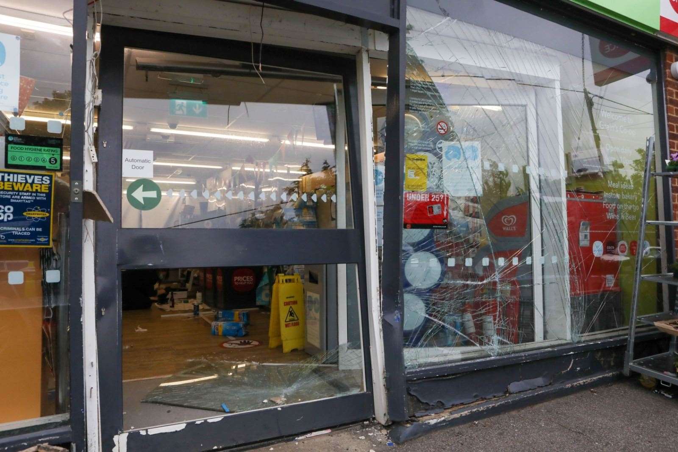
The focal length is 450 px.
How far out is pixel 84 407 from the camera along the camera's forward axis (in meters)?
2.33

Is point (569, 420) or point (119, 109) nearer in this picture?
point (119, 109)

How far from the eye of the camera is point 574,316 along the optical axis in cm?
419

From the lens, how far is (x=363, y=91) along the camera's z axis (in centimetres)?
326

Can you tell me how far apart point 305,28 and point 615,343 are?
3.90 metres

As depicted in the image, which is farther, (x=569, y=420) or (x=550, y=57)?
(x=550, y=57)

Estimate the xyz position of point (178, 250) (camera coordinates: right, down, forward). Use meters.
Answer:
(-0.96, 0.15, 2.69)

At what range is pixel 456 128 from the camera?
12.6 ft

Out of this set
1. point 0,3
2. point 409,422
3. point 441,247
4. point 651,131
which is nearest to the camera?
point 0,3

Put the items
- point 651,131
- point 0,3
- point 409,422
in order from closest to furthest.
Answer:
point 0,3 < point 409,422 < point 651,131

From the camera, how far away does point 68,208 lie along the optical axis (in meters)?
2.45

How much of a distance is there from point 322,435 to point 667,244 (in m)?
4.12

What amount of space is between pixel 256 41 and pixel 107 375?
224cm

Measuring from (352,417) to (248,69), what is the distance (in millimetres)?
2525

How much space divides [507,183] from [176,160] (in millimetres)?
2787

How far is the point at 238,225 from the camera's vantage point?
3010 millimetres

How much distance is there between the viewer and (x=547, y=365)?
3.83m

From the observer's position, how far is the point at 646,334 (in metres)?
4.39

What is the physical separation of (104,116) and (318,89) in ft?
5.09

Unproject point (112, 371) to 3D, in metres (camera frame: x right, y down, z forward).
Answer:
(-1.25, 0.80, 2.46)

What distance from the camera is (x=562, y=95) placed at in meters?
4.34

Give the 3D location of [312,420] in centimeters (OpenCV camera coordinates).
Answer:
(-18, 127, 293)

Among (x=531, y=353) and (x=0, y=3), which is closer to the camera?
(x=0, y=3)
